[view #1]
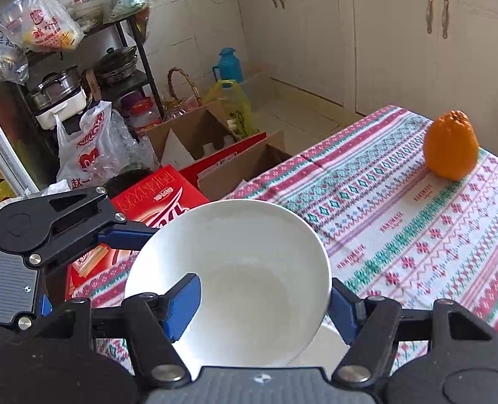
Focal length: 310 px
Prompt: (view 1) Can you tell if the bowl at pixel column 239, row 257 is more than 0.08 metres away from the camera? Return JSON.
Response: {"result": true}

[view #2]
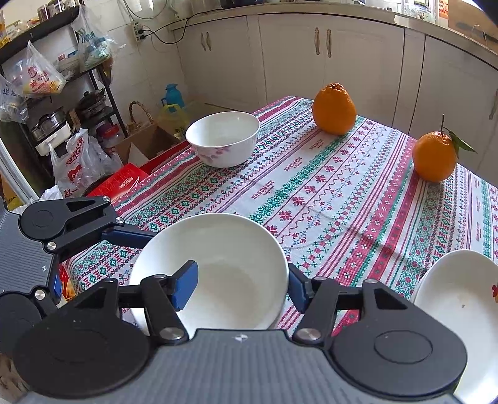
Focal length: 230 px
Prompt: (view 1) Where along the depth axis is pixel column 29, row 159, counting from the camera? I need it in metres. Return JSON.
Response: {"result_m": 1.076}

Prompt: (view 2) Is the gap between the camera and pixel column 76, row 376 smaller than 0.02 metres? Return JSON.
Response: {"result": false}

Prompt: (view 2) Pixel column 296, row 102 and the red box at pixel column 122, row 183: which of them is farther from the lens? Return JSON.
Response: {"result": "red box at pixel column 122, row 183"}

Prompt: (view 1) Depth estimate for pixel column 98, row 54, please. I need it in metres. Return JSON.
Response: {"result_m": 1.354}

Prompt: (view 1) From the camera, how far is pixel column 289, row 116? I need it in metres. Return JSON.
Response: {"result_m": 1.622}

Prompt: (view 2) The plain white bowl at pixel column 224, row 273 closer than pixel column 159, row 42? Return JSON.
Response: {"result": true}

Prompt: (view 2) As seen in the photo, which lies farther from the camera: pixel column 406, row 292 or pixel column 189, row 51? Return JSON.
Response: {"result": "pixel column 189, row 51"}

